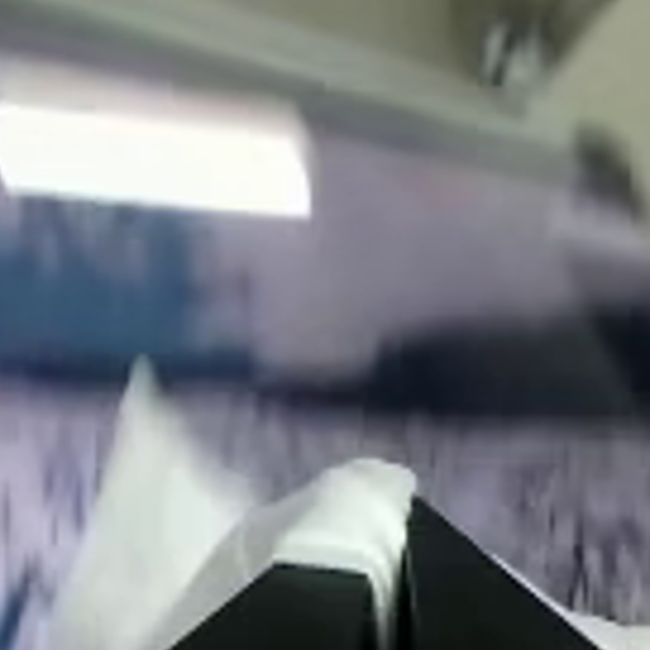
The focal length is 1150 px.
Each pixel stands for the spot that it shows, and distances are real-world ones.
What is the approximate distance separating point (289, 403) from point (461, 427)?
0.18 meters

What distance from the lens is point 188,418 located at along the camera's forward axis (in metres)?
0.83

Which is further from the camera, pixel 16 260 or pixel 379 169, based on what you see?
pixel 379 169

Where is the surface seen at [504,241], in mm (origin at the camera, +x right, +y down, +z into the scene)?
(186, -87, 1186)

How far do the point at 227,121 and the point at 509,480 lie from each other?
40.0 cm

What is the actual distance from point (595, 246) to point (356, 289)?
0.40 metres

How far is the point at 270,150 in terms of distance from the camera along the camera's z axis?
1.04m

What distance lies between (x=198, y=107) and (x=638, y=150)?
2.139 ft

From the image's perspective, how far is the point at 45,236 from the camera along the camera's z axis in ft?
2.74

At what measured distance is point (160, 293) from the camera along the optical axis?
872mm

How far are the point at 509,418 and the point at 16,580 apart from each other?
1.620 ft

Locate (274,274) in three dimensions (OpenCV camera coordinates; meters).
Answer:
(-0.041, -0.042, 0.956)

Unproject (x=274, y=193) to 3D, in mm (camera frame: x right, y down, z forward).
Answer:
(-44, -116, 1013)

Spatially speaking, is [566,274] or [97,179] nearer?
[97,179]

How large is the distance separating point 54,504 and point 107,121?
0.34 metres

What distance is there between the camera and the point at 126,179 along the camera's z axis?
906mm

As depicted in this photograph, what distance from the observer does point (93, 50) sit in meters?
0.95

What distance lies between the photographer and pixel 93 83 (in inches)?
37.00

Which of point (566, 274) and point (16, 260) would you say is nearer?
point (16, 260)

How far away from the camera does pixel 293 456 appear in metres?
0.86

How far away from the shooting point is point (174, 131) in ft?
3.19
